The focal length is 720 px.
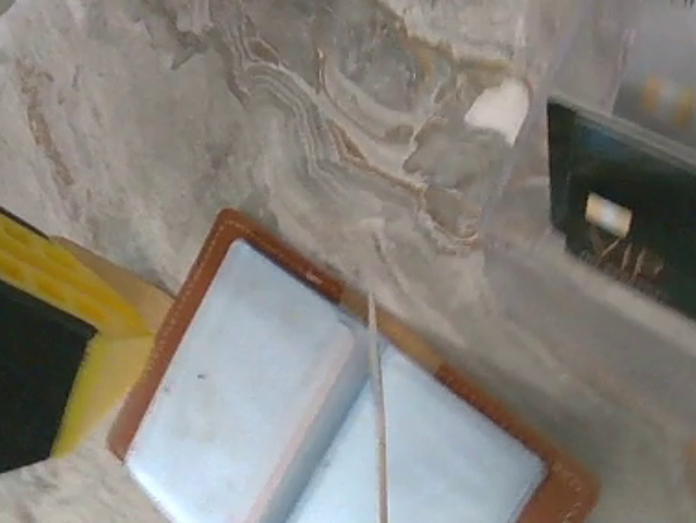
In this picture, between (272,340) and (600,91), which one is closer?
(600,91)

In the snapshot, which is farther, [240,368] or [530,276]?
[240,368]

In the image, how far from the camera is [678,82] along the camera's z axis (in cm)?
14.8

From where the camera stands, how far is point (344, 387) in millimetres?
214

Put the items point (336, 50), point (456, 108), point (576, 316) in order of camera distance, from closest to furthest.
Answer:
point (576, 316) < point (456, 108) < point (336, 50)

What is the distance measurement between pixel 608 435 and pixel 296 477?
0.09 m

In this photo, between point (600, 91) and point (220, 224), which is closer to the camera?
point (600, 91)

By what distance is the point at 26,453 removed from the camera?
171mm

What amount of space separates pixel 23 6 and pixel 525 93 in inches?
9.54

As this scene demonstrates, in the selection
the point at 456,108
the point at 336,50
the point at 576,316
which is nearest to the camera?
the point at 576,316

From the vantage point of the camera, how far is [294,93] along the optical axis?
0.833 ft

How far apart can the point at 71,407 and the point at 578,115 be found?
0.438ft

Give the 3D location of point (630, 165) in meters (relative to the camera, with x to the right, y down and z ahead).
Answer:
(0.058, -0.020, 0.148)

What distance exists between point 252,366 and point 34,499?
0.14m

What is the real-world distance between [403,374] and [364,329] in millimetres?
20

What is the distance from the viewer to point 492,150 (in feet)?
0.70

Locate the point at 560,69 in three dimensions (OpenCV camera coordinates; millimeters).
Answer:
(60, -54, 207)

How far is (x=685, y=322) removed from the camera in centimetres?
18.1

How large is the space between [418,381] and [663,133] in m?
0.09

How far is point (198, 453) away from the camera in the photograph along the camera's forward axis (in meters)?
0.24

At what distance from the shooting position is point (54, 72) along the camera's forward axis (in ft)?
1.05

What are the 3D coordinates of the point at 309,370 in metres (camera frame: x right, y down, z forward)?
(-0.012, 0.034, 0.222)

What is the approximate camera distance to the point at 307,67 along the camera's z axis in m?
0.25
